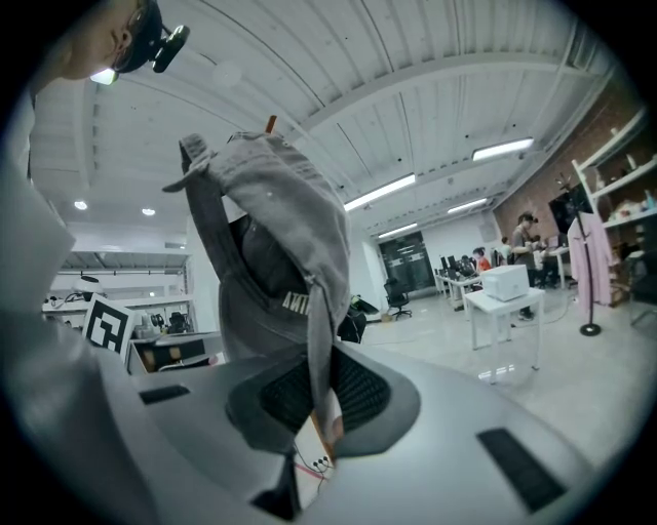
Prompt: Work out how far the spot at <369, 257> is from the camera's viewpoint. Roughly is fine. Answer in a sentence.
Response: The distance from the camera to the spot at <369, 257> is 426 cm.

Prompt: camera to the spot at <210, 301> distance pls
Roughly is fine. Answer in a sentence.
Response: From the viewpoint of this photo, the spot at <210, 301> is 160 cm away.

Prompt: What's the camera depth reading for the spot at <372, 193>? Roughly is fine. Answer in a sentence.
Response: The distance between the lens and the spot at <372, 193> is 208 cm.

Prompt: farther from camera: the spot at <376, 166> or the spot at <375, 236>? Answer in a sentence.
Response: Comparing the spot at <375, 236> and the spot at <376, 166>, the more distant object is the spot at <375, 236>.

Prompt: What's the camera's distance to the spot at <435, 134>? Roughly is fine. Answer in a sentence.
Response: In this image, the depth of the spot at <435, 134> is roughly 147 cm.

